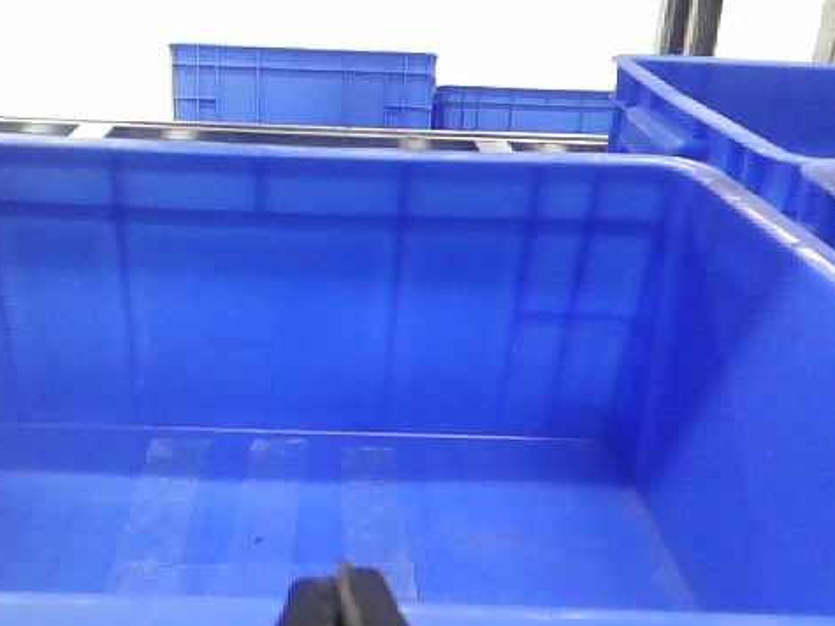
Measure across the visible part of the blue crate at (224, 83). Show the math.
Physical size ~ 33.9 cm
Edge pixels: (175, 82), (433, 92)
Size in pixels = sqrt((433 - 175)**2 + (92 - 82)**2) = 258 px
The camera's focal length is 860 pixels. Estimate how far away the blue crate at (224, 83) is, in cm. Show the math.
Distance from the camera = focal length * physical size / size in pixels = 860 * 33.9 / 258 = 113.0 cm
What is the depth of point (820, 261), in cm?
30.5
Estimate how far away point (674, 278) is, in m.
0.404
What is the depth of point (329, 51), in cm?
111.6
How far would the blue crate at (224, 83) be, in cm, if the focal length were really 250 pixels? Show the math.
Distance from the camera = focal length * physical size / size in pixels = 250 * 33.9 / 258 = 32.8 cm
